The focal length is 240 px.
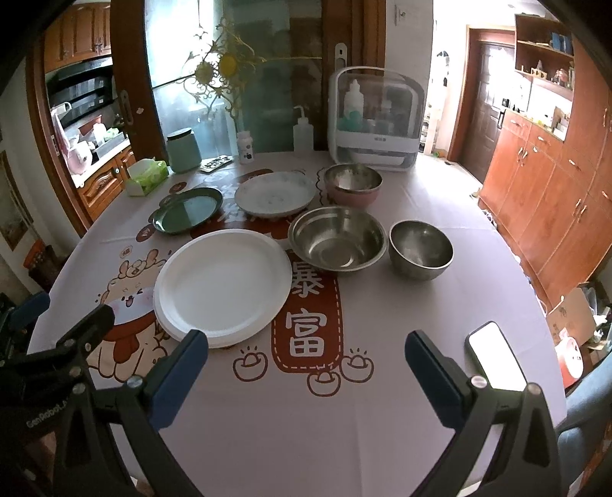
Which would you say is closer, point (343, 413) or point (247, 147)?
point (343, 413)

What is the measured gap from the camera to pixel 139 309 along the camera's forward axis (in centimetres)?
31.6

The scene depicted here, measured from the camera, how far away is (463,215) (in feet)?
1.566

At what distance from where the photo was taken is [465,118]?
2.123m

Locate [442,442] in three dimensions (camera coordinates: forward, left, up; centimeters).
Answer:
(18.2, -16.4, -21.6)

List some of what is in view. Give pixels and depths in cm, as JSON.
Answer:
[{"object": "phone", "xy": [495, 356], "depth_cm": 23.8}, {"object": "pink-sided steel bowl", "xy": [353, 184], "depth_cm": 48.2}, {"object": "wide steel bowl", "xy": [337, 237], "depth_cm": 41.2}, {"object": "dark green plate", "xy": [187, 210], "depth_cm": 49.1}, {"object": "small steel bowl", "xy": [421, 250], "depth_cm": 36.1}, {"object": "pale patterned plate", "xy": [274, 193], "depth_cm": 51.3}]

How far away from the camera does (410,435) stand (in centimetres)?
19.7

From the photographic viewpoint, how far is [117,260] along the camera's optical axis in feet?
1.289

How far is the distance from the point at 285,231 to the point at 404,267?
0.227 metres

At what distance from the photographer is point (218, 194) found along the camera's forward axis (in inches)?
19.74

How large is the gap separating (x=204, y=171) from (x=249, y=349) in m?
0.599

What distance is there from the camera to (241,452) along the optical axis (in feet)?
0.624

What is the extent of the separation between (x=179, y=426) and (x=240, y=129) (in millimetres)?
825

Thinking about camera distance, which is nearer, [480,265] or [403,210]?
[480,265]

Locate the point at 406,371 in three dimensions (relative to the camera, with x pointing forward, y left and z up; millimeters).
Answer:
(255, -126, -136)

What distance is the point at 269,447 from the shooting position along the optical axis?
19.7cm

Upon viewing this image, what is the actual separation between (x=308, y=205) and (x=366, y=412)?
0.405 metres

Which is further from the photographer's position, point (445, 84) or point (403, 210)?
point (445, 84)
